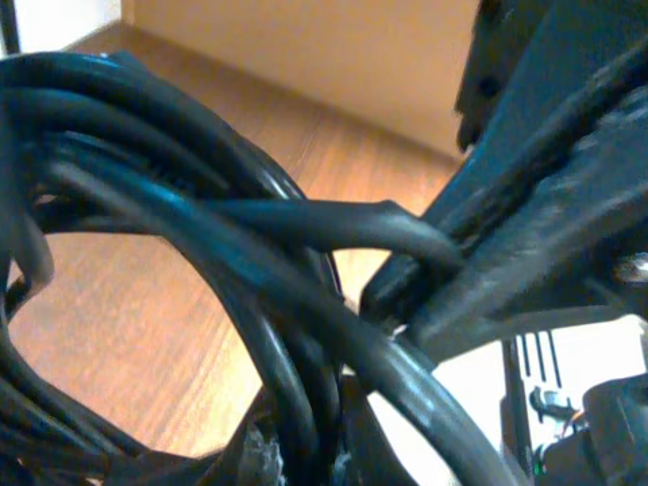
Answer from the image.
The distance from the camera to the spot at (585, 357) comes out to 550 mm.
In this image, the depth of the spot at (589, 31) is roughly 83 mm.
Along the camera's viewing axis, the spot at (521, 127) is 78 mm out.
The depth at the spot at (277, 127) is 715 mm.
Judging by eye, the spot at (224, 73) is 779 mm from the camera.
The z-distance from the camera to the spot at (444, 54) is 711 mm.
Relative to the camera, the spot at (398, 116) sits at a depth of 800 mm.
